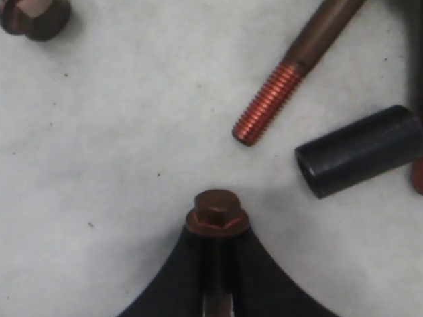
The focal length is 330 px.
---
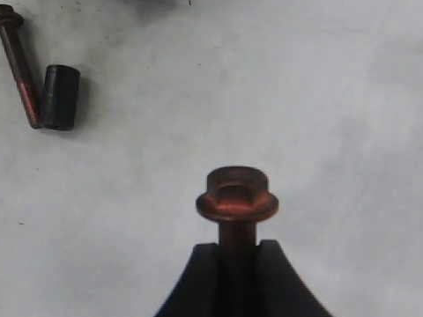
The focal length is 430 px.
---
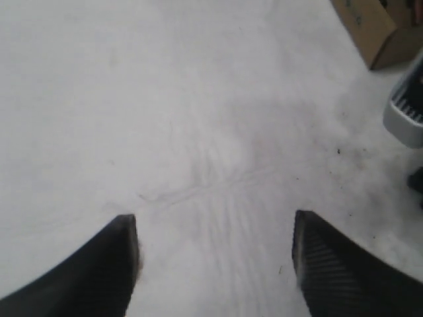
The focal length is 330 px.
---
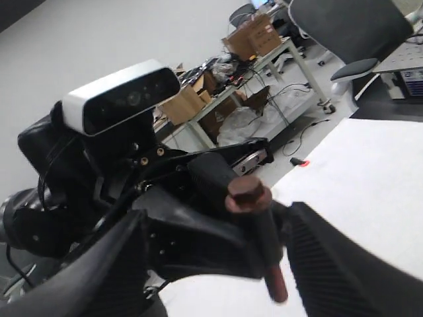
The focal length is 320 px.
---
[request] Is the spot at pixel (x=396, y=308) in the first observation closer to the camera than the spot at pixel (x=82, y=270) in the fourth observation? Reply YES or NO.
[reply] NO
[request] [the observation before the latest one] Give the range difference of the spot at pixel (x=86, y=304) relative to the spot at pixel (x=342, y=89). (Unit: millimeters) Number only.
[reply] -213
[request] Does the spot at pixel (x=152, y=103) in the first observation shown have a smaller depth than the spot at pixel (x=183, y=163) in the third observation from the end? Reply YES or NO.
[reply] YES
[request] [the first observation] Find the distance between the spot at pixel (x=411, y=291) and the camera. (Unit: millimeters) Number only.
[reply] 124
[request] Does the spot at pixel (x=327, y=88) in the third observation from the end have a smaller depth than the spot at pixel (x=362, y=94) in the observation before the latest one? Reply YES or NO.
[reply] YES
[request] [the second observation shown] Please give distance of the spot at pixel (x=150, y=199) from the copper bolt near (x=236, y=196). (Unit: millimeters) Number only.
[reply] 140
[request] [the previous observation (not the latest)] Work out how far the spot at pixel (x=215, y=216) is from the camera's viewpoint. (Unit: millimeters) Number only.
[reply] 257
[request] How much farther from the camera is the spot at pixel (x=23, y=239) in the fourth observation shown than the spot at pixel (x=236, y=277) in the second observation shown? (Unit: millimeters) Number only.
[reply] 109
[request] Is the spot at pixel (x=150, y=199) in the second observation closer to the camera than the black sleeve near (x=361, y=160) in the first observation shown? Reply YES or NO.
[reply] NO
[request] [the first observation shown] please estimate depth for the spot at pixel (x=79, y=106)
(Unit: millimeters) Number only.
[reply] 98
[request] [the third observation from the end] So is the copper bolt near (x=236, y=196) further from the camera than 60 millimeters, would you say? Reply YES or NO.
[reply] YES
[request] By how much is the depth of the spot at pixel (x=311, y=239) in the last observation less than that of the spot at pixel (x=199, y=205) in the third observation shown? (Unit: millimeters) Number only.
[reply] 171
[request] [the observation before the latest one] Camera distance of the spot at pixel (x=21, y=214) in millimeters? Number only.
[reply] 271
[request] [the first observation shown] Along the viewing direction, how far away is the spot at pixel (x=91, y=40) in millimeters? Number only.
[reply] 91
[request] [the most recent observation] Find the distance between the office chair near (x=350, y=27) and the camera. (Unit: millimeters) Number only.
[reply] 1099
